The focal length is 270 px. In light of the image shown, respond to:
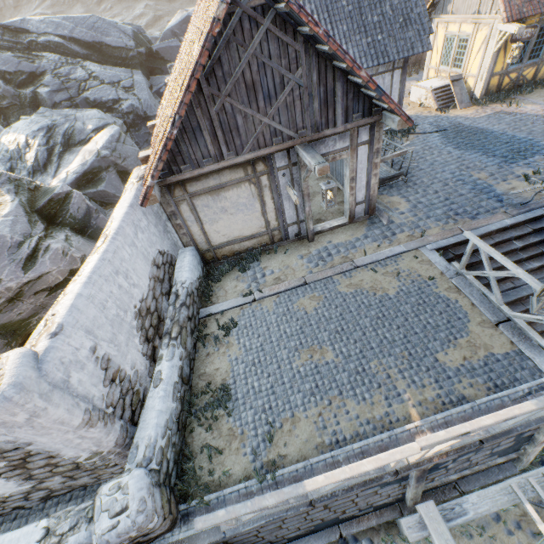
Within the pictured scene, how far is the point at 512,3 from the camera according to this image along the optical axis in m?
10.6

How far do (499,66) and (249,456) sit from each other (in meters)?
17.9

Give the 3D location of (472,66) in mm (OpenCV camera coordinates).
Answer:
(9303, -9540, 12641)

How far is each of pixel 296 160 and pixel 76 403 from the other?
253 inches

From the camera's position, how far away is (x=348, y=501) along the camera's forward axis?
536 centimetres

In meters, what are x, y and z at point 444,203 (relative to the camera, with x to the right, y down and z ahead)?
(5.39, -2.13, 8.48)

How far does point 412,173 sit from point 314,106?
5.89 metres

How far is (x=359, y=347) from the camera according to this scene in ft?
19.1

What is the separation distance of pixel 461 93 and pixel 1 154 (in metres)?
22.0

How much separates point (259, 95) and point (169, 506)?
7400 mm

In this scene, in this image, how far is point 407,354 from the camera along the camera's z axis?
553 cm

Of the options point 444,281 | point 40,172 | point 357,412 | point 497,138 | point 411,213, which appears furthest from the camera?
point 40,172

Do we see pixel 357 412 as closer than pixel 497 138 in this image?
Yes

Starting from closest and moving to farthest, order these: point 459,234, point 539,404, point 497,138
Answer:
1. point 539,404
2. point 459,234
3. point 497,138

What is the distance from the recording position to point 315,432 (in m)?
4.88

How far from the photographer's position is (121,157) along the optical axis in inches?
510

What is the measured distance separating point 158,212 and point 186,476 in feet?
18.9

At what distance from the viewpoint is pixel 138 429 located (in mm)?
4535

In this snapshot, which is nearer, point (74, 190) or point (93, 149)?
point (74, 190)

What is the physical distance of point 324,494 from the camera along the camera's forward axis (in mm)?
4121

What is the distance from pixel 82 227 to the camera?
28.8 feet

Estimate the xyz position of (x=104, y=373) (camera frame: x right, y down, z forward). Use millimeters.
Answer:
(-2587, 1565, 4191)

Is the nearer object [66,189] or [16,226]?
[16,226]
